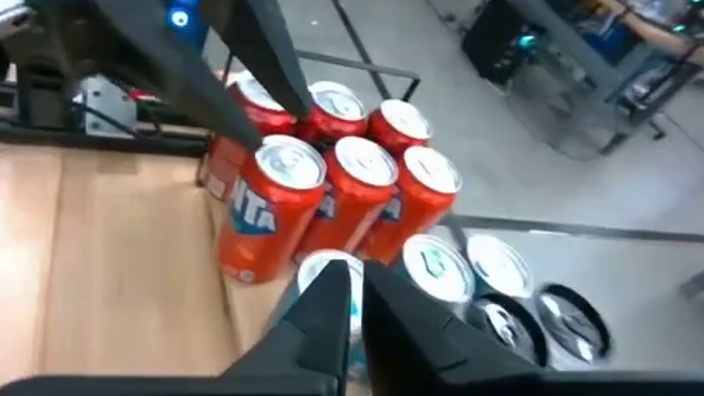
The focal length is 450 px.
The point at (604,36) further away than the point at (686,320)? True or false?
Answer:
true
how much deeper in the frame is the point at (687,154) than the point at (3,308)
(in feet) Leave out the unit.
Answer:
12.6
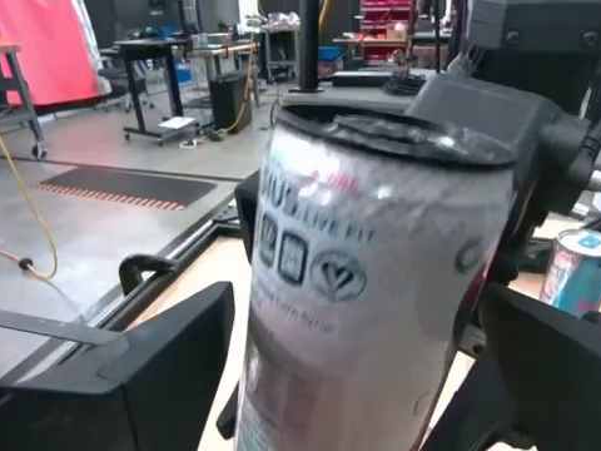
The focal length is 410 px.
The point at (415,366) further away than the point at (233,24)? True or false?
Answer:
false
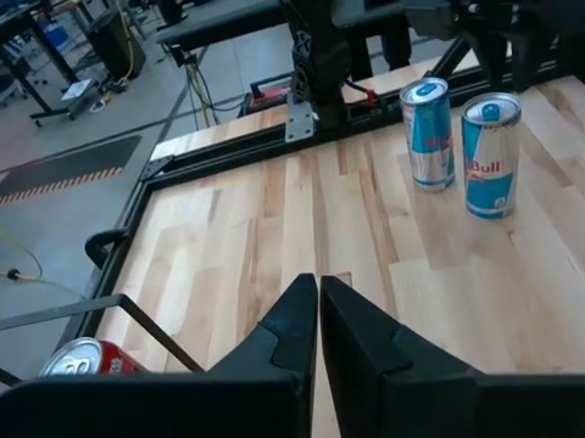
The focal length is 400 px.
The point at (162,62) further away than the point at (68,361)? True or false?
Answer:
true
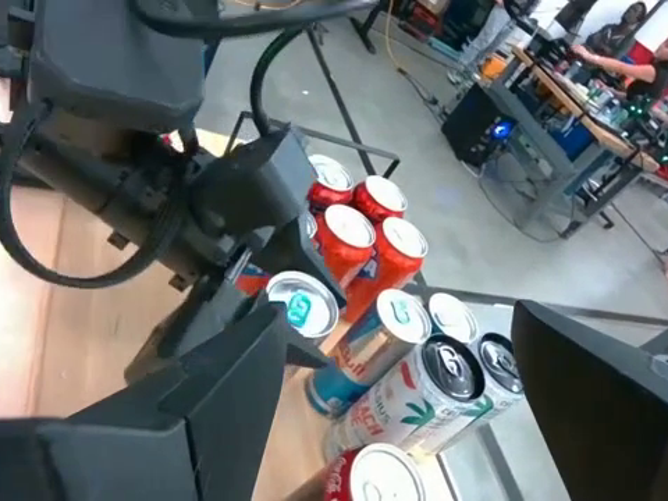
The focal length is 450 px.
The point at (497,102) further away than the point at (327,128)? True or false?
Answer:
true
